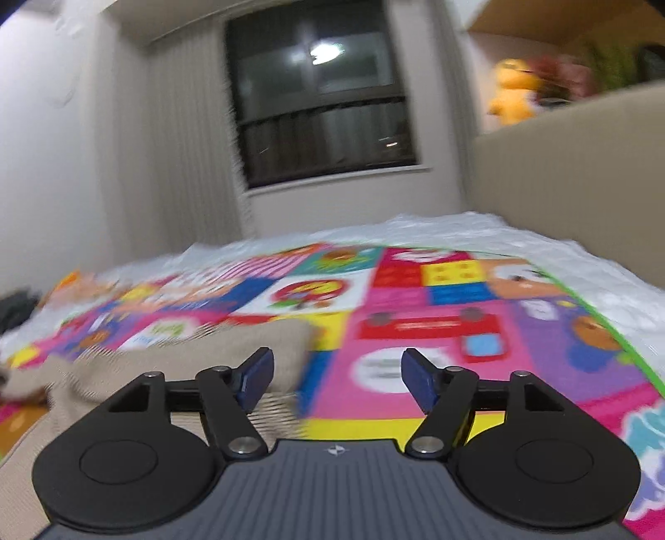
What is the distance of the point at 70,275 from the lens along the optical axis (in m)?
0.866

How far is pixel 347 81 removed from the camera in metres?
1.917

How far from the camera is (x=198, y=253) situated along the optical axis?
1195 mm

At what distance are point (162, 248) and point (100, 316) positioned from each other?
1.735 metres

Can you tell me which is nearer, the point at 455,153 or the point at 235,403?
the point at 235,403

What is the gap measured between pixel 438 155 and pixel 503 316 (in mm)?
1940

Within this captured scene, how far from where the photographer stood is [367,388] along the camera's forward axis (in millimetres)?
253

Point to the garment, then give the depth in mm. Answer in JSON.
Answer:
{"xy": [166, 353], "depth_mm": 285}

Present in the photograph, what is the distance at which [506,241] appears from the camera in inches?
26.18

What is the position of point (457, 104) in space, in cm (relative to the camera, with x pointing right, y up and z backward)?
(81.3, 118.9, -171.0)

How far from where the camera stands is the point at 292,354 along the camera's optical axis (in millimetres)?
272

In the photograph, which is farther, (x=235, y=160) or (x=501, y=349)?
(x=235, y=160)

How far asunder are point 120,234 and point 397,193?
1882 mm

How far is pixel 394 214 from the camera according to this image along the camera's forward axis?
82.35 inches

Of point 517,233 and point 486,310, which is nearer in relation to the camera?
point 486,310

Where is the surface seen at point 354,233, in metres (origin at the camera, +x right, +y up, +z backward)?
(0.063, 0.167, -1.048)

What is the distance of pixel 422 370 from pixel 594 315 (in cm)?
31.0

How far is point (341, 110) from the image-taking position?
2.019 metres
